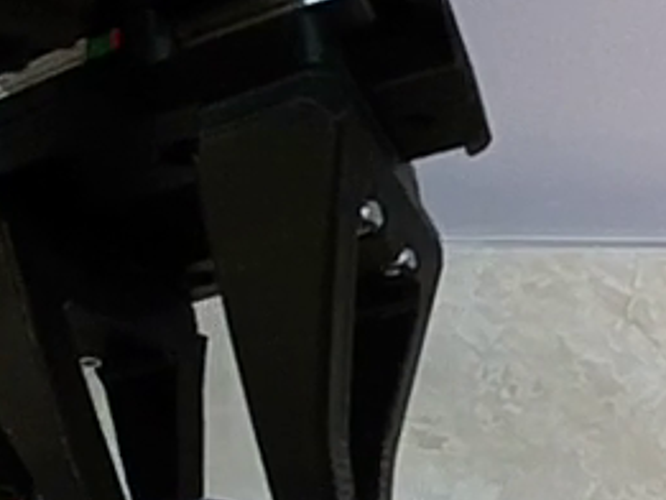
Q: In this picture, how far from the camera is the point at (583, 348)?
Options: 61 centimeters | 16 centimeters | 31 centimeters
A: 61 centimeters
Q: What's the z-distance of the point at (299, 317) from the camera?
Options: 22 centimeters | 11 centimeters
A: 11 centimeters
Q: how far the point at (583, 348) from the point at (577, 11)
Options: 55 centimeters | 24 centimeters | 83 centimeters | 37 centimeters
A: 24 centimeters
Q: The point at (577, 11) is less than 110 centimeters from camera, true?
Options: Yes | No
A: Yes
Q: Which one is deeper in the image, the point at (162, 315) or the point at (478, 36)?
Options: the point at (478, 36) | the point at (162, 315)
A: the point at (478, 36)
